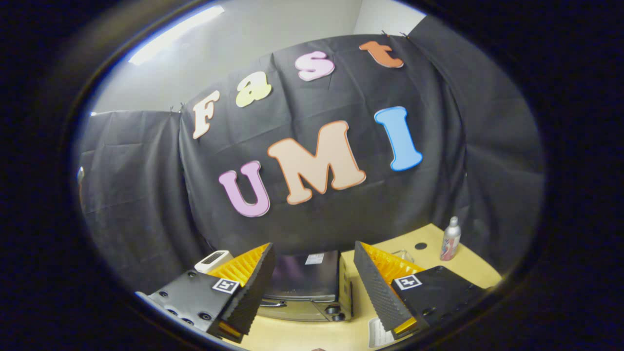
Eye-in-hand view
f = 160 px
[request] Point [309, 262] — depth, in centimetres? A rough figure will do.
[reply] 43 cm
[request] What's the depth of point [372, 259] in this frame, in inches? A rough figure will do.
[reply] 4 in
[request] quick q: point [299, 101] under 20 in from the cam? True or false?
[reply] false
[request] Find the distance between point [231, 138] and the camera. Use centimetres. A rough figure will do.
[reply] 81 cm
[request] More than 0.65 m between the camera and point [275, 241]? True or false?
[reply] true
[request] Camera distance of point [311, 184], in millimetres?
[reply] 760 mm
